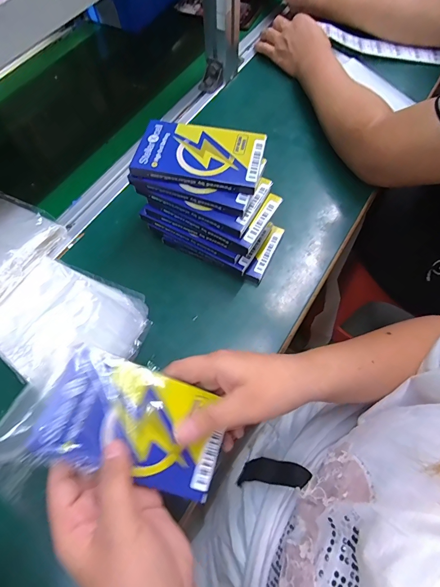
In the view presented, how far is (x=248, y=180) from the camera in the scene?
340 mm

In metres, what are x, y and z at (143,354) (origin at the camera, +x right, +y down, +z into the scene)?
(-0.084, 0.067, 0.365)

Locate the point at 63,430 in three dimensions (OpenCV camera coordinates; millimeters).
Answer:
(-111, 97, 237)

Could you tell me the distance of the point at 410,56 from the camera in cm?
56.2

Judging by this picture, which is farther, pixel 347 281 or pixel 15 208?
pixel 347 281

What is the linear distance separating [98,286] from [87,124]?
55.8 centimetres

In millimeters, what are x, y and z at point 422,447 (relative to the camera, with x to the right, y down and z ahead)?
(127, 97, 210)

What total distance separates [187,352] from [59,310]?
0.153 meters

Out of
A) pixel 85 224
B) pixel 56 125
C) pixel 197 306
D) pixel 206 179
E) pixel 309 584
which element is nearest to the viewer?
pixel 309 584

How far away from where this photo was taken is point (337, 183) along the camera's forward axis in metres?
0.474

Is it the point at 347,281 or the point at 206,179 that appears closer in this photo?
the point at 206,179

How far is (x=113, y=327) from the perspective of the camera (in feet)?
1.210

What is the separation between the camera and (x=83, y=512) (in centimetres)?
22.3

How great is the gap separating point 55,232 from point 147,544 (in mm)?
351

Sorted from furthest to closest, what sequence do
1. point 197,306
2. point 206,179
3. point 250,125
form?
point 250,125
point 197,306
point 206,179

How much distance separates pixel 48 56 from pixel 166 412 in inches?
28.41

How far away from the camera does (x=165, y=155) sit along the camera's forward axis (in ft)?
1.162

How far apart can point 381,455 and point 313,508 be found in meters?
0.061

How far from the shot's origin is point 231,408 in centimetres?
25.1

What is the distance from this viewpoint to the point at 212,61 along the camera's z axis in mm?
537

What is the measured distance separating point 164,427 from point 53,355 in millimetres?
170

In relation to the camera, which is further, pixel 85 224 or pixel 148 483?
pixel 85 224

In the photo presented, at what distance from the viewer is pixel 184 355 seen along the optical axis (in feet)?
1.196
